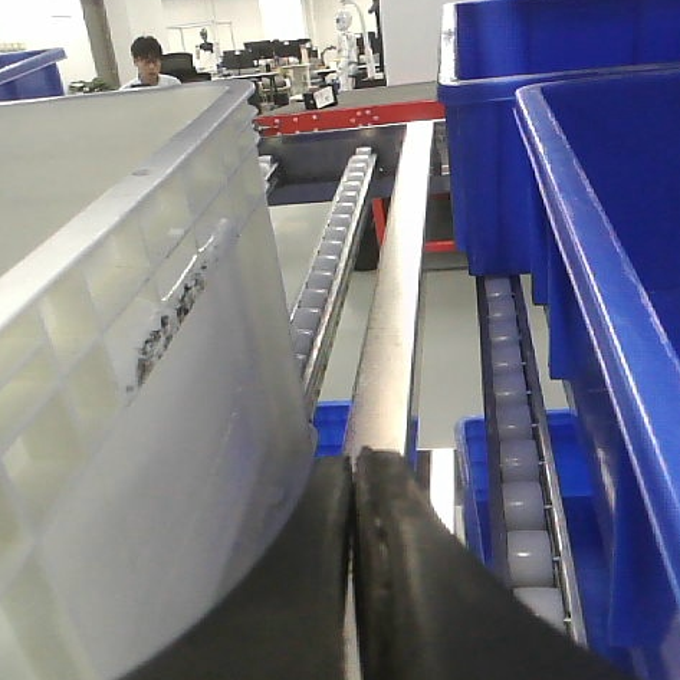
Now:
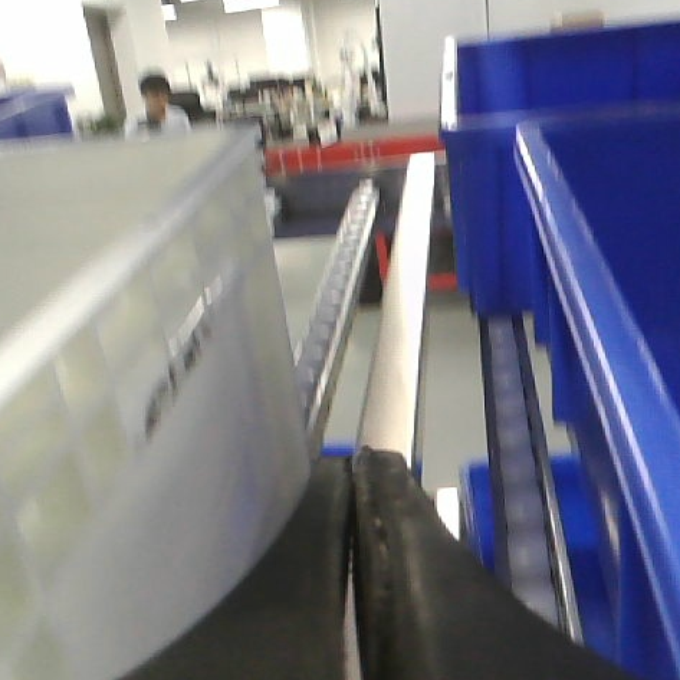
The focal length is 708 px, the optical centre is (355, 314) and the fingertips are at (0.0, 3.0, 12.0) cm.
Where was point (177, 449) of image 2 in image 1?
[170, 396]
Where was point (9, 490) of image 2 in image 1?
out of view
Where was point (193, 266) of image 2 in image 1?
[185, 220]
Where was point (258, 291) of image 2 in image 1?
[252, 247]
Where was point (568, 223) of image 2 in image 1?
[569, 181]
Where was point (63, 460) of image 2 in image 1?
[52, 403]
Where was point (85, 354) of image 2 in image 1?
[74, 300]
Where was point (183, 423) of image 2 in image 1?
[176, 371]
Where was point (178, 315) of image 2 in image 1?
[170, 267]
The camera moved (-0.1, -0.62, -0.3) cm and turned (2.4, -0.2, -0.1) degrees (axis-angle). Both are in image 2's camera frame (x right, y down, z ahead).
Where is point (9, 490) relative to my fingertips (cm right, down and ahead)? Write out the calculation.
Same point in image 1: out of view, so can't triangulate
Depth by eye ~ 15.2 cm
Right of the camera = (x - centre x) * depth / focal length = (9 - 355) * 15.2 / 708 = -7.4 cm
Down from the camera = (y - centre y) * depth / focal length = (490 - 314) * 15.2 / 708 = 3.8 cm
Offset = (right, down, depth) - fingertips = (-7.4, 3.8, 15.2) - (0.0, 3.0, 12.0) = (-7.4, 0.8, 3.2) cm
Between the fingers? no
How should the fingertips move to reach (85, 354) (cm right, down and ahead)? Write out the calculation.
Same point in image 1: (74, 300)
Lens distortion: small
Without the rotation = (74, 300) rotated by (-2.4, 0.2, 0.1) degrees = (77, 329)
Parallax in y = 329 - 354 = -25 px
Pixels from centre = 329 - 314 = 15 px
Depth = (focal length * move down - pixels from centre * move ahead) / parallax = (708 * (-0.62) - 15 * (-0.3)) / (-25) = (-438.96 - (-4.5)) / (-25) = -434.46 / (-25) = 17.4 cm
Right of the camera = (x - centre x) * depth / focal length = (85 - 355) * 17.4 / 708 = -6.6 cm
Down from the camera = (y - centre y) * depth / focal length = (354 - 314) * 17.4 / 708 = 1.0 cm
Offset = (right, down, depth) - fingertips = (-6.6, 1.0, 17.4) - (0.0, 3.0, 12.0) = (-6.6, -2.0, 5.4) cm
Between the fingers? no
